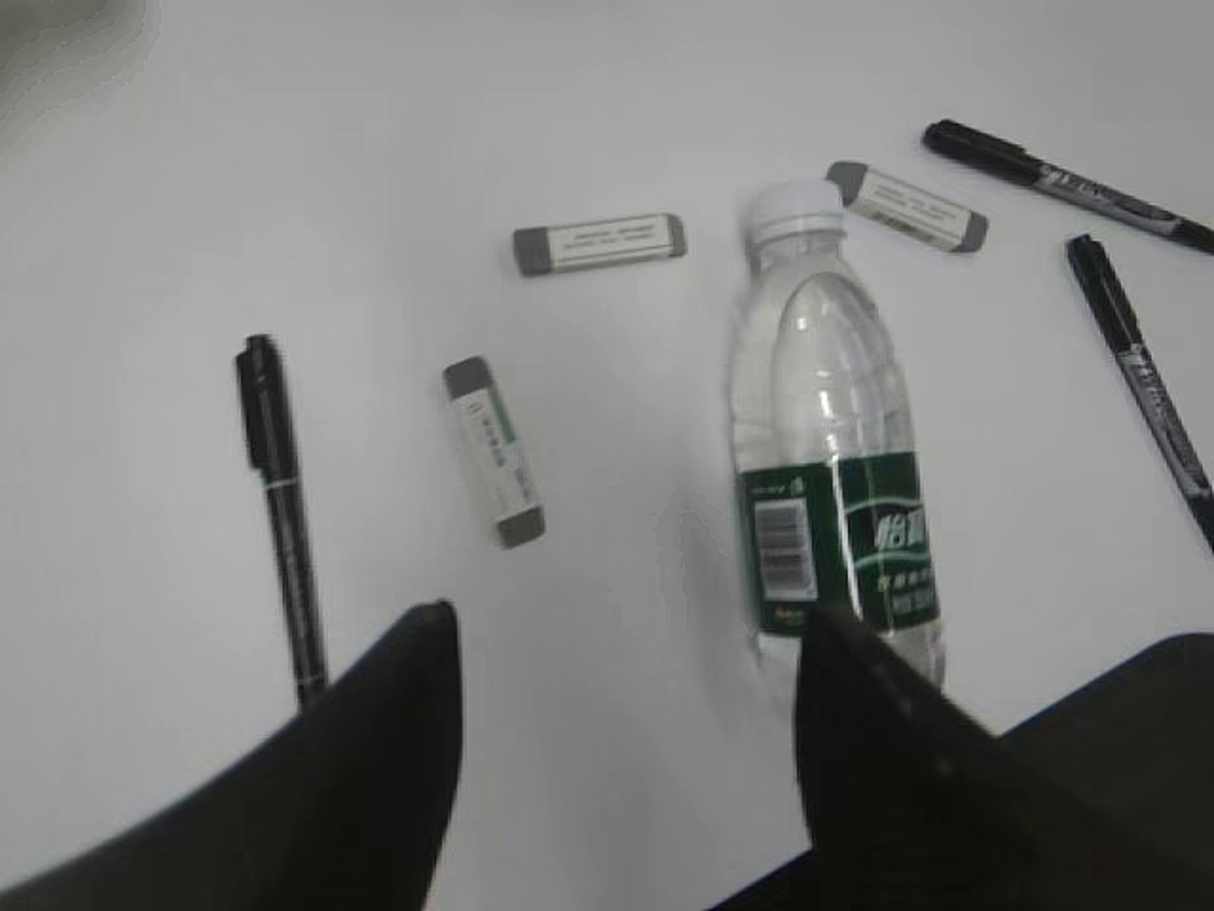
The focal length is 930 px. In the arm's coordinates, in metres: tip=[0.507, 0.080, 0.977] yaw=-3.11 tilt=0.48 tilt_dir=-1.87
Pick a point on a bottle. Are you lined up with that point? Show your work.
Bottle: pixel (831, 526)
Where the gripper would land: (517, 573)
Error right in the image ≈ 0.092 m
Error up in the image ≈ 0.018 m
Image right, in the arm's axes = (cos(yaw), sin(yaw)) = (cos(-3.11), sin(-3.11)) = (-1.000, -0.032)
Image up, in the arm's axes = (-sin(yaw), cos(yaw)) = (0.032, -1.000)
Move = error right * image right + error up * image up = 0.092 * (-1.000, -0.032) + 0.018 * (0.032, -1.000) = (-0.091, -0.021) m
New position = tip + move = (0.507, 0.080) + (-0.091, -0.021) = (0.416, 0.059) m
Length of the move = sqrt((-0.091)^2 + (-0.021)^2) = 0.093 m
Lined up (within 0.02 m)? 0.093 >= 0.02, so no
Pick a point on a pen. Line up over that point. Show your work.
Pen: pixel (1006, 160)
Where the gripper would land: (517, 573)
Error right in the image ≈ 0.188 m
Error up in the image ≈ 0.159 m
Image right, in the arm's axes = (cos(yaw), sin(yaw)) = (cos(-3.11), sin(-3.11)) = (-1.000, -0.032)
Image up, in the arm's axes = (-sin(yaw), cos(yaw)) = (0.032, -1.000)
Move = error right * image right + error up * image up = 0.188 * (-1.000, -0.032) + 0.159 * (0.032, -1.000) = (-0.183, -0.165) m
New position = tip + move = (0.507, 0.080) + (-0.183, -0.165) = (0.324, -0.085) m
Length of the move = sqrt((-0.183)^2 + (-0.165)^2) = 0.246 m
Lined up already (within 0.02 m)? 0.246 >= 0.02, so no
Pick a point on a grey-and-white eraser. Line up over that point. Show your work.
Grey-and-white eraser: pixel (613, 241)
Where the gripper would land: (517, 573)
Error right in the image ≈ 0.032 m
Error up in the image ≈ 0.118 m
Image right, in the arm's axes = (cos(yaw), sin(yaw)) = (cos(-3.11), sin(-3.11)) = (-1.000, -0.032)
Image up, in the arm's axes = (-sin(yaw), cos(yaw)) = (0.032, -1.000)
Move = error right * image right + error up * image up = 0.032 * (-1.000, -0.032) + 0.118 * (0.032, -1.000) = (-0.028, -0.119) m
New position = tip + move = (0.507, 0.080) + (-0.028, -0.119) = (0.479, -0.039) m
Length of the move = sqrt((-0.028)^2 + (-0.119)^2) = 0.122 m
Lined up already (within 0.02 m)? 0.122 >= 0.02, so no
